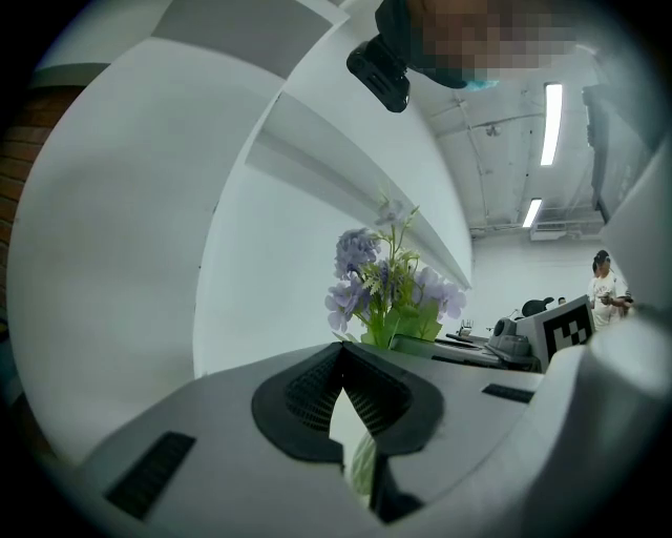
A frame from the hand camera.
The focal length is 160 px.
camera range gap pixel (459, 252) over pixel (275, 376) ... 162 cm
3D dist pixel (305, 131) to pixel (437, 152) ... 174 cm
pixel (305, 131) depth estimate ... 38 cm
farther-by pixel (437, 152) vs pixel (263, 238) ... 95 cm
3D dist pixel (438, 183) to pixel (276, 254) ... 142 cm
